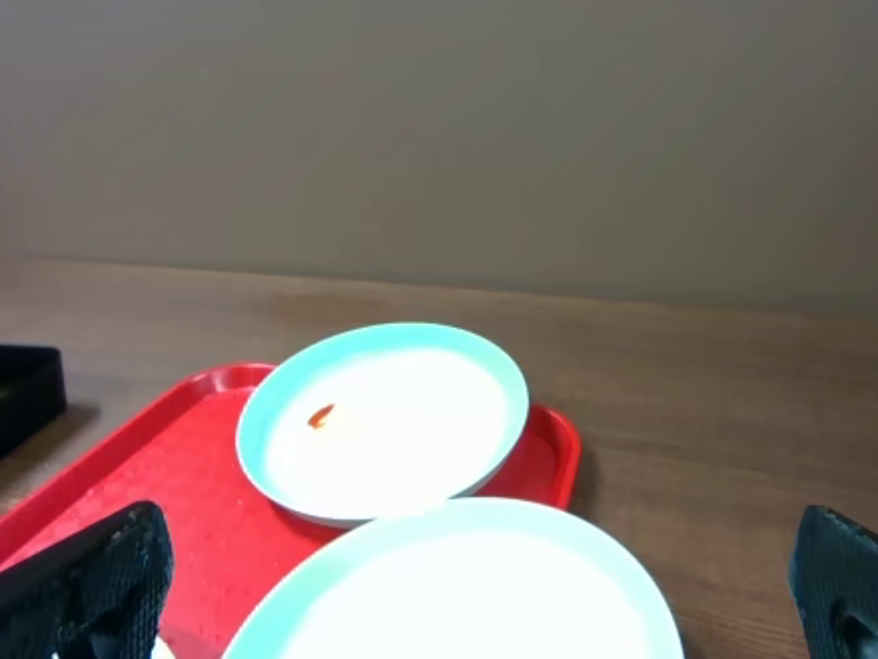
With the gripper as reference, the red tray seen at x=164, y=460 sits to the left.
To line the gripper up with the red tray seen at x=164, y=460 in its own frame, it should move 21 cm left and 20 cm down.
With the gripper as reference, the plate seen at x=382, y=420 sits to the left.
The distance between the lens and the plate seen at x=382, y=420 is 43 cm.
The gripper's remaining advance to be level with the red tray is 26 cm.
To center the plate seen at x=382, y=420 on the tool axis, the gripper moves 7 cm left and 18 cm down.
